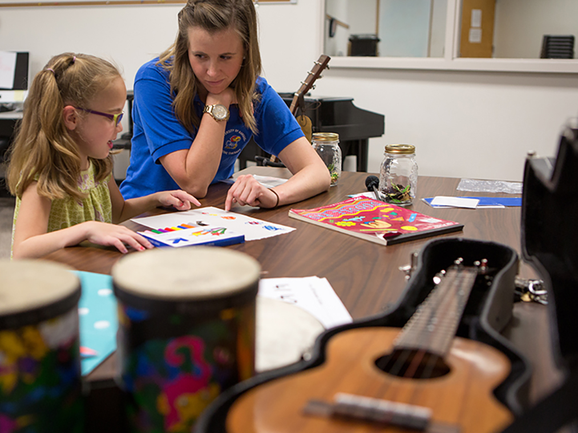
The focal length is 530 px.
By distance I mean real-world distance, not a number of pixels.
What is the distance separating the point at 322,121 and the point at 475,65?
1251 millimetres

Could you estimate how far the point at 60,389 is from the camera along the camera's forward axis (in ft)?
1.25

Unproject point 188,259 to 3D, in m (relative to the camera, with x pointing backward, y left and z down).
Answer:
(-0.43, 0.08, 0.04)

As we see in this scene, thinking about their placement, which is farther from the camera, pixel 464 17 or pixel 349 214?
pixel 464 17

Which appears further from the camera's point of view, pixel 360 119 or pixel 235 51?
pixel 360 119

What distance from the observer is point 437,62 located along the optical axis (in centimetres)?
379

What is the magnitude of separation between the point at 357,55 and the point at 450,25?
72cm

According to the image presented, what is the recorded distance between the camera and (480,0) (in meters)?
4.01

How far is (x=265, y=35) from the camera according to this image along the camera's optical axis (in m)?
4.25

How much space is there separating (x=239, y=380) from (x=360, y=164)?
321 centimetres

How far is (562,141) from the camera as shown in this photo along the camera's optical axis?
1.67ft

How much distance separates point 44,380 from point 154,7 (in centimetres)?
454

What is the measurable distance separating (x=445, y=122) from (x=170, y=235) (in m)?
3.25

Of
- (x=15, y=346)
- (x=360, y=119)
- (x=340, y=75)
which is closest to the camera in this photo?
(x=15, y=346)

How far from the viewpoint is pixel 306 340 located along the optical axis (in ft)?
1.80

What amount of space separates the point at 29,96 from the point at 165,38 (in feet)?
11.2

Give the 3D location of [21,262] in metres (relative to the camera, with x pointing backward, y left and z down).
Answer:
(-0.42, 0.21, 0.04)

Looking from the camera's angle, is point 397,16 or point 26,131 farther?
point 397,16

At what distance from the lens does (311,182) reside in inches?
59.7

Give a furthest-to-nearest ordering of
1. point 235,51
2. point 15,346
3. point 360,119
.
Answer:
point 360,119
point 235,51
point 15,346

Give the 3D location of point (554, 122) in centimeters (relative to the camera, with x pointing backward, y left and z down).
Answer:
(-361, -180, -64)

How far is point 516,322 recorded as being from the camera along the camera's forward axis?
716 mm

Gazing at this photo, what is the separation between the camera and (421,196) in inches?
60.4
